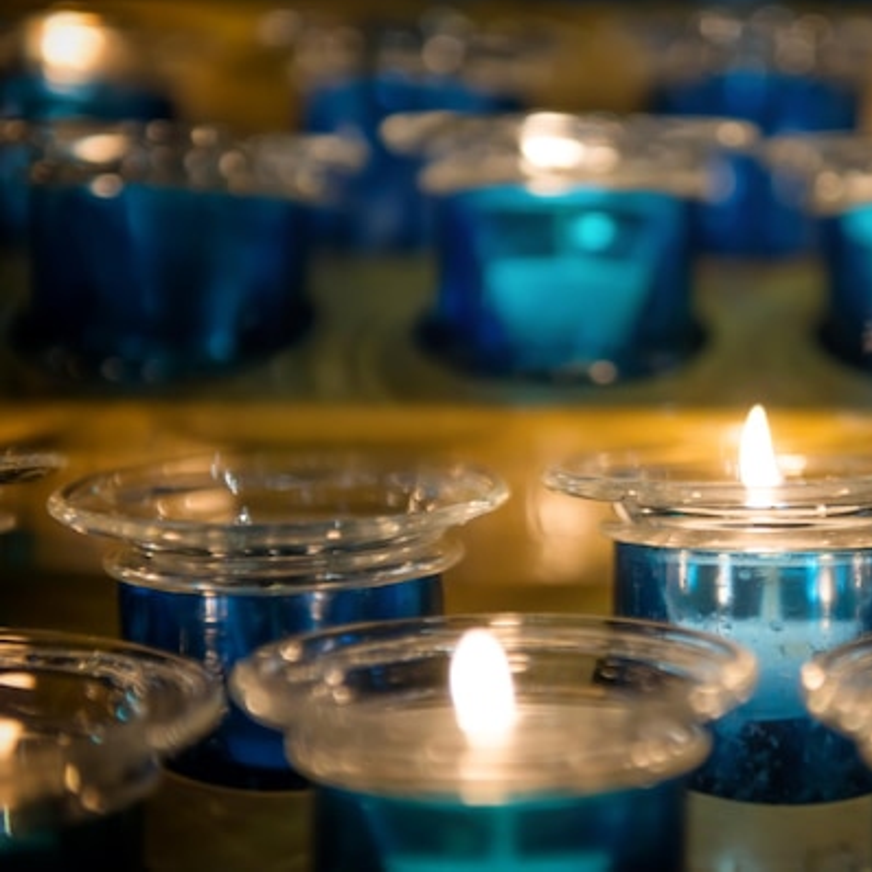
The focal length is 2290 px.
- the glass candle holder located at (272,561) distance from lens (metres): 0.38
- the glass candle holder located at (272,561) aperture needed (metres): 0.07
